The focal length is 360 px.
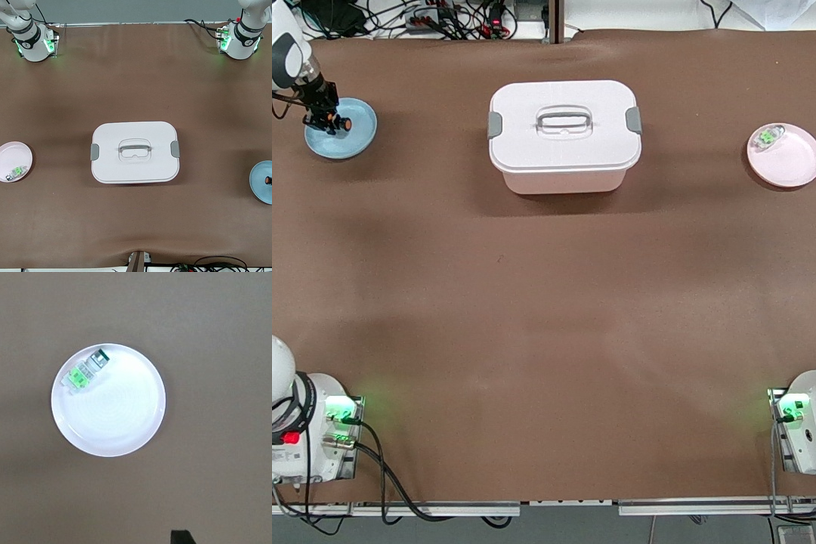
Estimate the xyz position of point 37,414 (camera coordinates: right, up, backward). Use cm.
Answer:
(-16.7, -1.2, -59.3)

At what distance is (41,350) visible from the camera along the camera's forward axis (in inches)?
22.70

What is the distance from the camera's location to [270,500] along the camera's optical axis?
63.2 cm

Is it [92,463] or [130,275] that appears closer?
[130,275]

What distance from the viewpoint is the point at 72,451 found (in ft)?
1.99

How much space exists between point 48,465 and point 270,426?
37.4cm

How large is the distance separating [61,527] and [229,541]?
0.964ft

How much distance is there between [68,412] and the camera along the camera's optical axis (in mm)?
591

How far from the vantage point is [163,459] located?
614 mm

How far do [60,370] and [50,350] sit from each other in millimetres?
43

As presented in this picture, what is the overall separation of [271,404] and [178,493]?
8.29 inches

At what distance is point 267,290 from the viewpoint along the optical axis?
57.9cm

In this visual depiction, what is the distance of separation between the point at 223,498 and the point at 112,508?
0.620ft

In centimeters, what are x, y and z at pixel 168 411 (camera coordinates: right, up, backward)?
(5.2, -0.5, -60.2)

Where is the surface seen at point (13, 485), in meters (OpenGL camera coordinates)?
(-0.216, -0.137, -0.610)

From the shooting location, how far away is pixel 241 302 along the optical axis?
0.58 meters

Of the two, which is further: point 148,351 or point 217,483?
point 217,483

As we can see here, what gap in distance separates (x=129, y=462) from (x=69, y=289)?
30.2 cm

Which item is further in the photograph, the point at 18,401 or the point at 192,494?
the point at 192,494

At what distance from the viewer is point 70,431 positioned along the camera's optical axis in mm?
592

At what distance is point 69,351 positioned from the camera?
57.9cm
